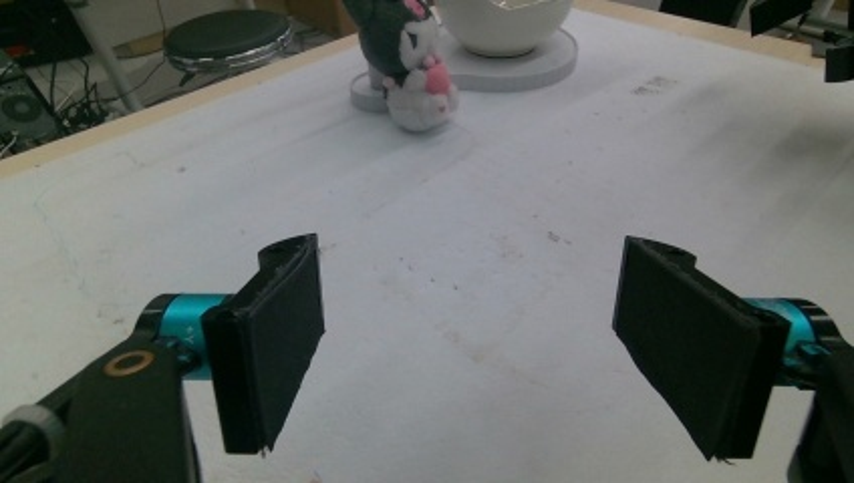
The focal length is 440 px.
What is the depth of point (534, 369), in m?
0.211
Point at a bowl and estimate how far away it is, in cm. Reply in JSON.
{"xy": [500, 27], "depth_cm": 38.9}
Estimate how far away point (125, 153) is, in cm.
35.7
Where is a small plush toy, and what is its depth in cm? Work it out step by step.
Location: (399, 27)
Endpoints: (372, 69), (436, 46)
Size in the image = √((436 - 372)² + (69 - 46)²) = 68 px
Actual size ≈ 5.2 cm
Distance from the camera = focal length × actual size / size in the image = 440 × 5.2 / 68 = 33.6 cm
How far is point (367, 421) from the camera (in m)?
0.195
